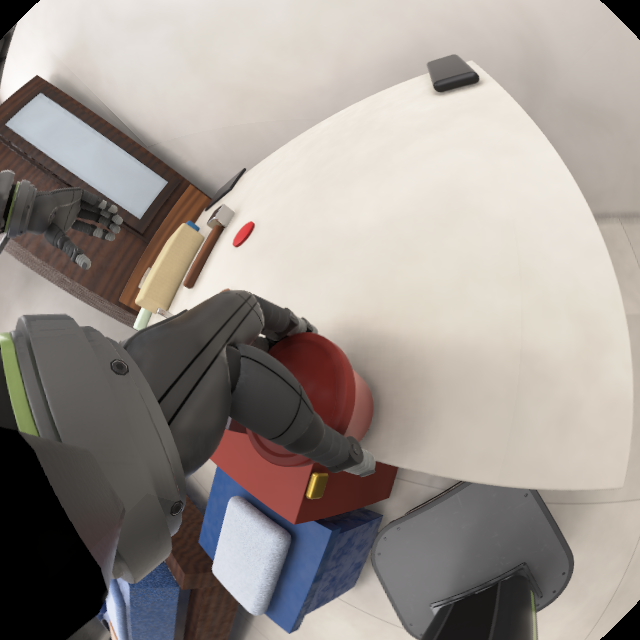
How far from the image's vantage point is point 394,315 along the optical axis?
17.9 cm

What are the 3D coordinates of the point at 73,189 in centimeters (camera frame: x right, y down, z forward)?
(-30.2, -16.0, 17.9)

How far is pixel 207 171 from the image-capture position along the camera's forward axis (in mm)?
1052

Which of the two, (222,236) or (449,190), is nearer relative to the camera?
(449,190)

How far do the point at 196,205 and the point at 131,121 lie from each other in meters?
0.61

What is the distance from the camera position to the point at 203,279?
515 mm

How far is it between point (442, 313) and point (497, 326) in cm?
3.8

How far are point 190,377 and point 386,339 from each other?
14.2cm

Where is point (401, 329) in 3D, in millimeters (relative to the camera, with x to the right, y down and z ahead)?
(56, 7, 170)

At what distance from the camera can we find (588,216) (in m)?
0.10

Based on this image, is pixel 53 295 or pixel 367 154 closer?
pixel 367 154

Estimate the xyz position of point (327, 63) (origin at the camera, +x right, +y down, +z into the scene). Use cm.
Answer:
(2.3, -77.9, 49.9)

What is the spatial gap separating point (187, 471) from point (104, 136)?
56.39 inches

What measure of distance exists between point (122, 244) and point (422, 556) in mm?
1459

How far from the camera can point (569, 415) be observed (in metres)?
0.08

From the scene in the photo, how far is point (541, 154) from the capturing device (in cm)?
13.7

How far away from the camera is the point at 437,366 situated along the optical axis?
0.14 meters

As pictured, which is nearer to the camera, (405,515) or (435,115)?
(435,115)

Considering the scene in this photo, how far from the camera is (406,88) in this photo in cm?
37.9

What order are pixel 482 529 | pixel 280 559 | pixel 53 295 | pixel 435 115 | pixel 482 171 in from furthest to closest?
pixel 53 295
pixel 280 559
pixel 482 529
pixel 435 115
pixel 482 171

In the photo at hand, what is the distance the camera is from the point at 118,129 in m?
0.71

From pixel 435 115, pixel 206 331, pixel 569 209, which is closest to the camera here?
pixel 206 331

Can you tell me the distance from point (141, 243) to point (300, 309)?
3.431ft
